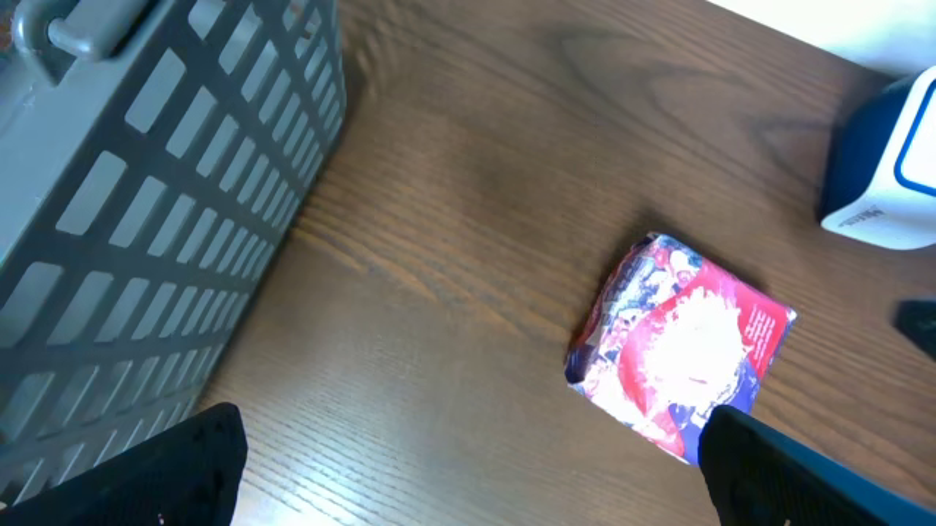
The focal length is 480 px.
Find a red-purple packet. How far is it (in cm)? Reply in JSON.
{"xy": [677, 344], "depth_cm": 32.2}
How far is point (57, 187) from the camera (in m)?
0.126
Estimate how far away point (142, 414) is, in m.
0.238
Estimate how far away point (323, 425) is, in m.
0.359
